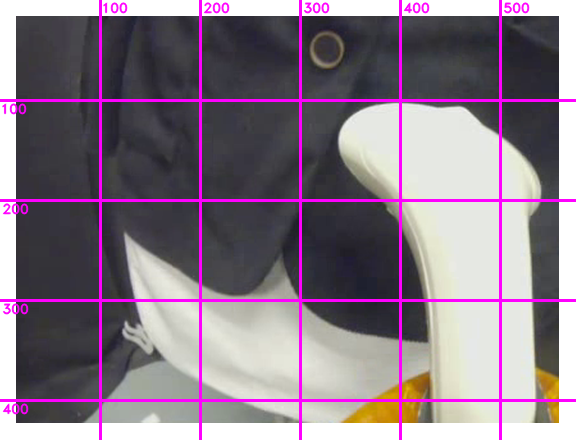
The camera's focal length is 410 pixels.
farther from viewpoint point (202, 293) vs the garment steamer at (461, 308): point (202, 293)
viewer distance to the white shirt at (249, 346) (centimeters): 30
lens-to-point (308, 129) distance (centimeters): 22
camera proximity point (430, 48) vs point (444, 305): point (444, 305)
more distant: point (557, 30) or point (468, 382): point (557, 30)
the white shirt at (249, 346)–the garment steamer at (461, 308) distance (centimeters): 22
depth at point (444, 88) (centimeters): 19
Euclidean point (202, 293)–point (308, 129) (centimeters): 15
